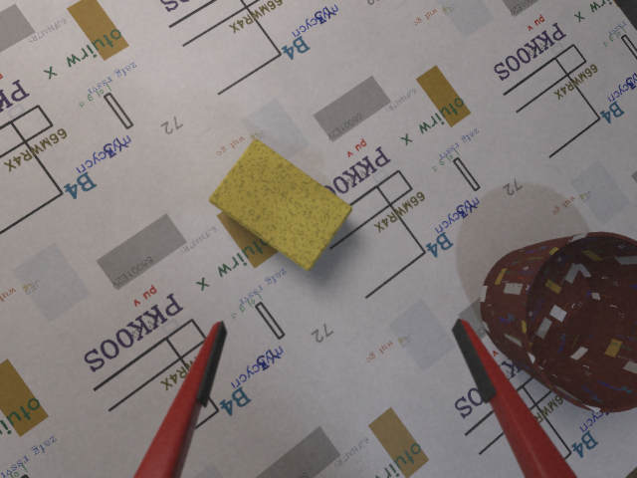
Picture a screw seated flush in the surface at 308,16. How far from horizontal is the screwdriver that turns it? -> 90 deg.
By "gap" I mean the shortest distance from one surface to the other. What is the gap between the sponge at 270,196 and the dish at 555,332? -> 0.13 metres.
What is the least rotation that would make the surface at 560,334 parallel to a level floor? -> 0 deg.
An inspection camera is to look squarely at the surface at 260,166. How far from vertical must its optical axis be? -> 0 deg.
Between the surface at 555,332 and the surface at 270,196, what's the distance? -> 0.27 metres.
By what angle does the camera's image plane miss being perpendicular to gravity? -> 5 deg.
